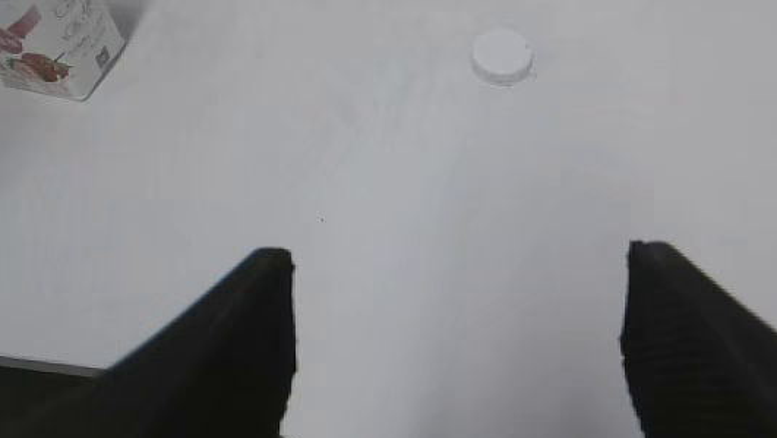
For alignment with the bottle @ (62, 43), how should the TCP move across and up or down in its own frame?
Shift 221 mm to the left and 42 mm down.
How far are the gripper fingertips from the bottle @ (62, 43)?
About 378 mm from the bottle @ (62, 43).
